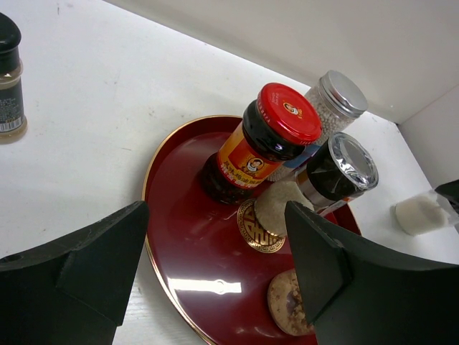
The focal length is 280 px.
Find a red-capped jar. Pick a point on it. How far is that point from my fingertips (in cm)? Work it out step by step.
Where the fingertips would meet: pixel (215, 207), depth ≈ 14.9 cm
Red-capped jar: pixel (281, 122), depth ≈ 22.6 cm
Ahead = object depth - fingertip depth = 22.6 - 14.9 = 7.7 cm
Right of the fingertips ≈ 5.1 cm
Down from the fingertips ≈ -6.0 cm
Total distance = √(ahead² + right² + down²) = √(7.7² + 5.1² + (-6.0)²) = 11.0 cm
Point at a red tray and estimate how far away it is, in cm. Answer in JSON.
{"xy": [216, 272], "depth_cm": 27.8}
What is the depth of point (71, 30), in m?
0.359
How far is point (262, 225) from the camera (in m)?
0.330
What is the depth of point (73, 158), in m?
0.272
